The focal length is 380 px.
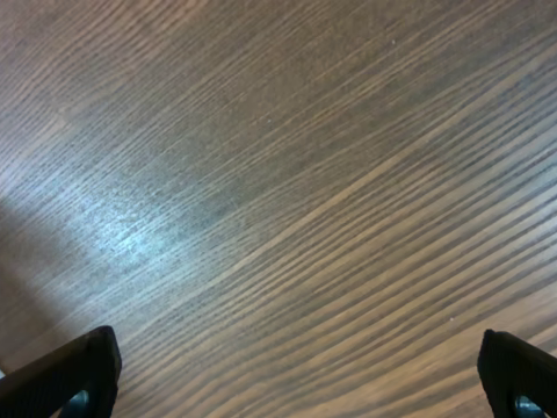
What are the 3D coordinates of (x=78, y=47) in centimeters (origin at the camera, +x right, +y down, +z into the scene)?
(-11.0, -9.0, 21.7)

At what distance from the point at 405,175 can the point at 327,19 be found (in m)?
0.089

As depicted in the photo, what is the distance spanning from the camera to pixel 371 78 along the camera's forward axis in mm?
188

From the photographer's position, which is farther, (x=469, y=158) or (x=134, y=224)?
(x=134, y=224)

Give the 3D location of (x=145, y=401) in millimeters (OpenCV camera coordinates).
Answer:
(-90, 131, 264)

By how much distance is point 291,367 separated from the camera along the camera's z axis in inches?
9.25

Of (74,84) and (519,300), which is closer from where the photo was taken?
(519,300)

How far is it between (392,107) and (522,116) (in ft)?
0.210

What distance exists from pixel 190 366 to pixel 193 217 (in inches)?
3.96

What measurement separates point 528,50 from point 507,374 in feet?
0.527

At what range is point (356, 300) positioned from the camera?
21.6 centimetres

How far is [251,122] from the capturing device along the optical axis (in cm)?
20.6

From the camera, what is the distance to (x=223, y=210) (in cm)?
22.1

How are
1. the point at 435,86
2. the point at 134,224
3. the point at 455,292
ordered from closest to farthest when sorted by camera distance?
1. the point at 435,86
2. the point at 455,292
3. the point at 134,224

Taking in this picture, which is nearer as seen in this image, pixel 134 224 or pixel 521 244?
pixel 521 244

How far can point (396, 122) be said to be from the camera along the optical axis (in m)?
0.190

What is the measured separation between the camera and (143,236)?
23.5 centimetres

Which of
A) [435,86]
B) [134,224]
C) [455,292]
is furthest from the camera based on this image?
[134,224]

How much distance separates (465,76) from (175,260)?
0.191 metres

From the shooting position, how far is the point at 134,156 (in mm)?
225

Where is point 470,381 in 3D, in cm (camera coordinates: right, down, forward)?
(11.4, 10.2, 21.3)

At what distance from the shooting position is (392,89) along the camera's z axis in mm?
187
